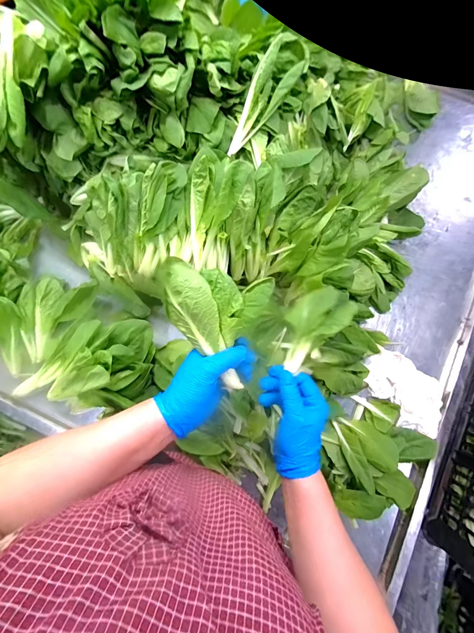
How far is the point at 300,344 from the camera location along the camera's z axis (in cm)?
38.9

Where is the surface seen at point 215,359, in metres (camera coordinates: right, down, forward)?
(-0.027, 0.055, 0.361)

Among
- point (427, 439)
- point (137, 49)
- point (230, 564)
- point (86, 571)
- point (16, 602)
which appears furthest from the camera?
point (427, 439)

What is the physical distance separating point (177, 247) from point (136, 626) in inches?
16.34

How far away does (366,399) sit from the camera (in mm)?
542

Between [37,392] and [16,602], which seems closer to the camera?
[16,602]

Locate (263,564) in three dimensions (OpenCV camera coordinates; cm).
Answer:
(2.3, 21.5, 24.7)

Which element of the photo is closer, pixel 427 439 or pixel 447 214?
pixel 427 439

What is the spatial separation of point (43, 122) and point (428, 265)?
74.3 centimetres

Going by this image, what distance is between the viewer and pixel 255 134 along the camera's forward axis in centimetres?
44.0

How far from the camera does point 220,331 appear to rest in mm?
368

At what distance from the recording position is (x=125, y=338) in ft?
1.664

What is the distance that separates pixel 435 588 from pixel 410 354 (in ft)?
2.803

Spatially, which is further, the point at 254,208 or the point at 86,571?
the point at 254,208

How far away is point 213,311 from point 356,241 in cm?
26.6

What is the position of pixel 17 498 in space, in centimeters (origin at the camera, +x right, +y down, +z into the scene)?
(-20.9, 17.3, 27.2)

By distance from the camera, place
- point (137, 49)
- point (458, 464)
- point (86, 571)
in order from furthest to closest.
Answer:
1. point (458, 464)
2. point (137, 49)
3. point (86, 571)

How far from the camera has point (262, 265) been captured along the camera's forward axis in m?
0.485

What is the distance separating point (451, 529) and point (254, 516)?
48.9 centimetres

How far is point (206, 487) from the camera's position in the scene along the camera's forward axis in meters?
0.360

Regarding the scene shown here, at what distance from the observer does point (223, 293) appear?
1.157 feet

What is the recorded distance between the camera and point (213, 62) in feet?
1.360

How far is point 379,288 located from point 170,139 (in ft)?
1.512
